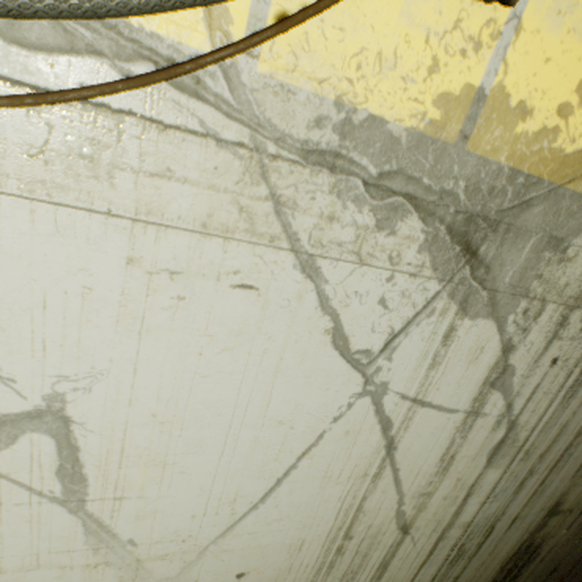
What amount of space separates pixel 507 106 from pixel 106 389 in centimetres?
170

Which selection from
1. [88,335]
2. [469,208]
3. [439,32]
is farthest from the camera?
[469,208]

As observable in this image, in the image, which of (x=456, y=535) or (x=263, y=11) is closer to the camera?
(x=263, y=11)

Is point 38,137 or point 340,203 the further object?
point 340,203

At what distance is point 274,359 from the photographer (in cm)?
198

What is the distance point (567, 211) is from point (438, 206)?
632 millimetres

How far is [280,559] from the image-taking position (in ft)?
8.58

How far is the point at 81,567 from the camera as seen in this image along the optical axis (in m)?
2.20

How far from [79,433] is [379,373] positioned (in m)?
1.22

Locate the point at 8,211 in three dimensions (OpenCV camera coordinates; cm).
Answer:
(-75, -19, 151)

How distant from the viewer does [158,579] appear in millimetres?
2393

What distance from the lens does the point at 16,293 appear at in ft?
5.27

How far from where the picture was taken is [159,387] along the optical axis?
1891mm

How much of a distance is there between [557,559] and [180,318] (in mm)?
4031

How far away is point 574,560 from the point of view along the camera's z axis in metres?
3.97

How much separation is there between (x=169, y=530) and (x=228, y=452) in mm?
521

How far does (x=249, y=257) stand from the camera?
1.76 m

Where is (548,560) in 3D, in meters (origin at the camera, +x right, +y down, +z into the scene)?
(2.20, 2.30, 3.78)

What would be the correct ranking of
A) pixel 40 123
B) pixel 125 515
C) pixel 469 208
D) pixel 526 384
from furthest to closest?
pixel 526 384 → pixel 125 515 → pixel 469 208 → pixel 40 123

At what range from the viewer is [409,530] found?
288 centimetres

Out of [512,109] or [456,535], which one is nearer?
[512,109]

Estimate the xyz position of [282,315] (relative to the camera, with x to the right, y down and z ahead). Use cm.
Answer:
(-2, 10, 190)

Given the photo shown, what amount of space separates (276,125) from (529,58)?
0.88m
